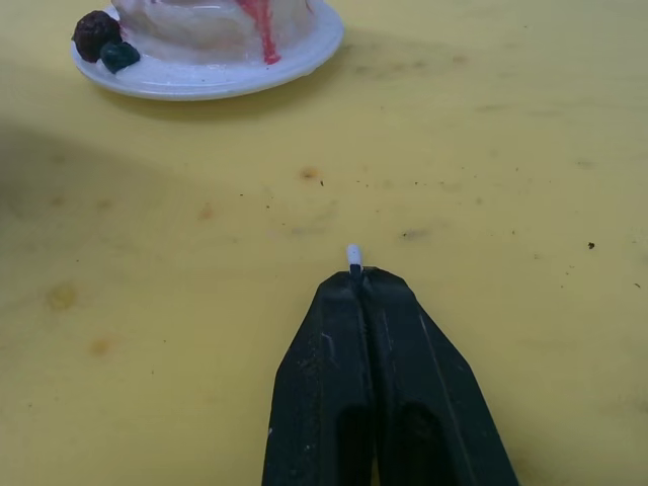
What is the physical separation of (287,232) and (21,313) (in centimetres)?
7.1

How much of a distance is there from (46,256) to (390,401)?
10.3 centimetres

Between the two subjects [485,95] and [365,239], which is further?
[485,95]

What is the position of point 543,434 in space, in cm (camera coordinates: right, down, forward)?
(4.5, 4.0, 8.0)

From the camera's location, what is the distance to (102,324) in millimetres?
97

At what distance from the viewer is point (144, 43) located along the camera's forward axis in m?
0.157

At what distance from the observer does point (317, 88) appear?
0.171 meters

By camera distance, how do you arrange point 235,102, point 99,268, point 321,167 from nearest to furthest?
point 99,268 < point 321,167 < point 235,102

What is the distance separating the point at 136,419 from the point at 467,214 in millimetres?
104

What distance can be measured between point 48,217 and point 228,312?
0.226 ft

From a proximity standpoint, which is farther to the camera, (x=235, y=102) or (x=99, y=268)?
(x=235, y=102)

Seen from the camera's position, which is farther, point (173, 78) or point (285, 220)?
point (173, 78)

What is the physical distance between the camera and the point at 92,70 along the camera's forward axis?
15.8cm

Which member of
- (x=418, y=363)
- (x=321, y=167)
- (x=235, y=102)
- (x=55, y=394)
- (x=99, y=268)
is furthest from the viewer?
(x=235, y=102)

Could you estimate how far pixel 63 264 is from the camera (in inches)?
4.26

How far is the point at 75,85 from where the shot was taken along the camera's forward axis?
0.559ft

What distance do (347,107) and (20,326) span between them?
13.1 cm

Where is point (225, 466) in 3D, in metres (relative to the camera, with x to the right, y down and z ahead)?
(-0.019, 0.044, 0.076)

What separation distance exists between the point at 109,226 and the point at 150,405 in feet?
0.192

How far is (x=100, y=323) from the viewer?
97mm

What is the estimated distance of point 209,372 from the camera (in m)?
0.089

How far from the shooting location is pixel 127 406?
0.276 ft

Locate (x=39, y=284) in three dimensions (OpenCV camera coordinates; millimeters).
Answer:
(-76, 11, 104)
